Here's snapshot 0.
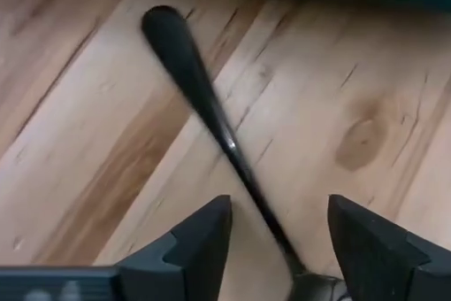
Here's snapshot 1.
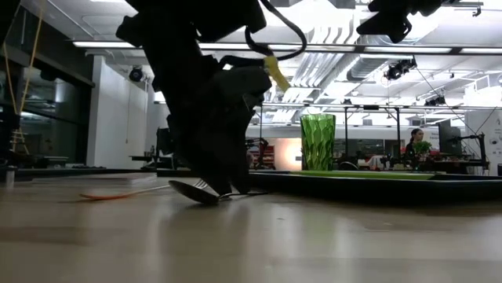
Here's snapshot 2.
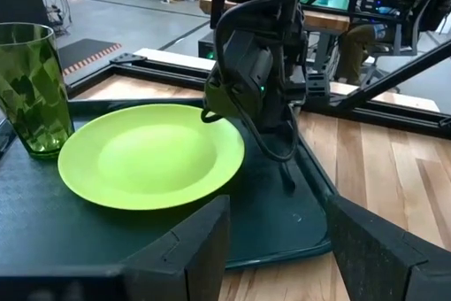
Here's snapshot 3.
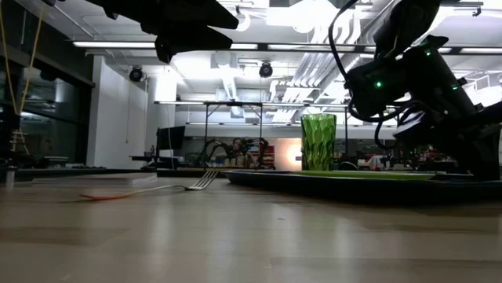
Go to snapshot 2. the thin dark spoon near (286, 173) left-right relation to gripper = Right
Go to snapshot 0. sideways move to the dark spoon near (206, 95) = Left 28 millimetres
